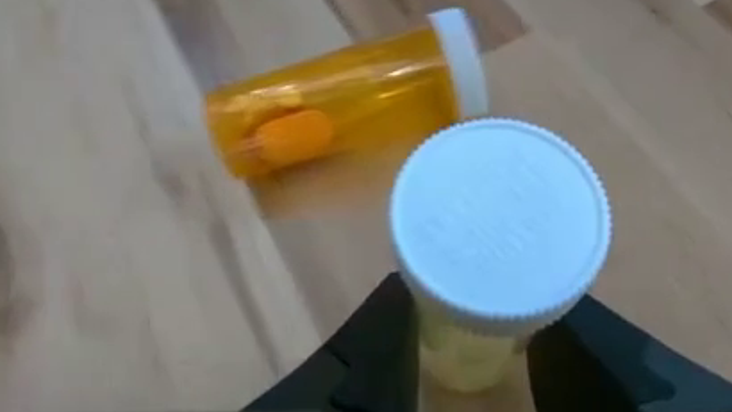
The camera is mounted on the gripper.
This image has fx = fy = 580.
**Question:** What's the distance from my viewpoint to the yellow bottle near <488, 257>?
A. 2.6 inches B. 1.5 inches C. 4.6 inches D. 8.0 inches
**Answer:** A

**Question:** Guess how far the orange bottle near <345, 93> is from the lens.
A. 5.4 inches B. 8.1 inches C. 12.3 inches
**Answer:** A

**Question:** Range to pixel <252, 168>?
A. 5.6 inches B. 11.3 inches
**Answer:** A

**Question:** Which one is less deep in the scene, pixel <456, 197> or pixel <150, 225>?
A. pixel <150, 225> B. pixel <456, 197>
**Answer:** B

**Question:** Along the viewing direction, how far away is pixel <47, 88>?
A. 6.8 inches B. 3.9 inches C. 2.2 inches
**Answer:** A

**Question:** How far away from the viewer does pixel <124, 327> sit?
A. 14.5 inches B. 8.8 inches C. 5.3 inches
**Answer:** C

**Question:** Which one is farther, camera-wise: pixel <22, 275> or pixel <638, 371>?
A. pixel <22, 275> B. pixel <638, 371>
**Answer:** A

